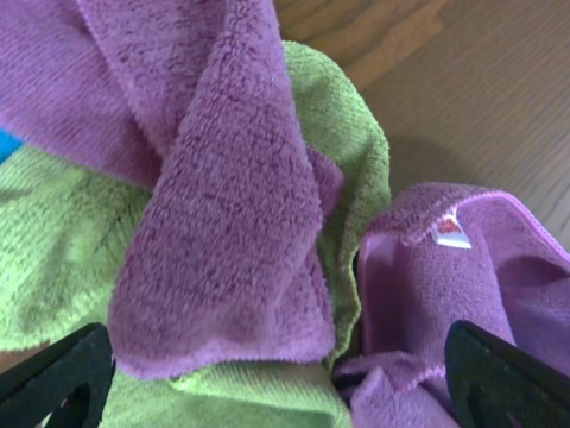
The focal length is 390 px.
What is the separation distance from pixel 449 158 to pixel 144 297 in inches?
6.98

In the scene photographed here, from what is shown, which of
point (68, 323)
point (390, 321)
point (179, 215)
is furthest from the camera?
point (390, 321)

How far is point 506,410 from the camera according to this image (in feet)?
0.244

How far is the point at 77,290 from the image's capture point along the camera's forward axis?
0.151 meters

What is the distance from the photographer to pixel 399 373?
0.429ft

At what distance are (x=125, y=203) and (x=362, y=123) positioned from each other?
0.120 metres

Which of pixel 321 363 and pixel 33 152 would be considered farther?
pixel 321 363

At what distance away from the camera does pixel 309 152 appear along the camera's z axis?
0.630ft

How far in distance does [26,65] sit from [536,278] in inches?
9.34

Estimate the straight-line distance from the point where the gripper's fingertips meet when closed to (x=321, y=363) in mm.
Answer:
75

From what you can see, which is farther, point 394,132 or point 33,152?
point 394,132

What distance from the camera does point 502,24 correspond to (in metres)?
0.235

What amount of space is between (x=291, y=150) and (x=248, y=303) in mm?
52

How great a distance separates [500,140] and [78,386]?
0.764 ft

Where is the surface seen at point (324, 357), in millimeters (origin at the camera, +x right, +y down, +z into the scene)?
(17, 60, 163)

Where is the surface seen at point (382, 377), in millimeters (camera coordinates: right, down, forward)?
(33, 55, 131)

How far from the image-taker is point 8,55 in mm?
126

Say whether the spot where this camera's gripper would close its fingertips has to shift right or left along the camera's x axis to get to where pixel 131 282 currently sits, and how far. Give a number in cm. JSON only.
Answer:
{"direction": "left", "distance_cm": 4.5}

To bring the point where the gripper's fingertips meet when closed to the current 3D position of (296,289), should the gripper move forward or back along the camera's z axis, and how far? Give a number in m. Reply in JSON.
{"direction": "forward", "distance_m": 0.049}

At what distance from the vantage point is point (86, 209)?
5.60 inches

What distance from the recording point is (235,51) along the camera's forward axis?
121mm

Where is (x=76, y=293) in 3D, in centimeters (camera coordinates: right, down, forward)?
(-8.4, 3.2, 15.1)

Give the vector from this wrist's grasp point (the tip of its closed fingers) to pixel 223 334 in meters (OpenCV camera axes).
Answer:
(-0.017, 0.006, 0.034)

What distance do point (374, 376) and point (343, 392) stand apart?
0.105 ft

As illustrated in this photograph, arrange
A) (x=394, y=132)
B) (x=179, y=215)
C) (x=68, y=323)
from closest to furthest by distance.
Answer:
1. (x=179, y=215)
2. (x=68, y=323)
3. (x=394, y=132)

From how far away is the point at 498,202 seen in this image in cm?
17.2

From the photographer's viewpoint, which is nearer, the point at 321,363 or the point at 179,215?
the point at 179,215
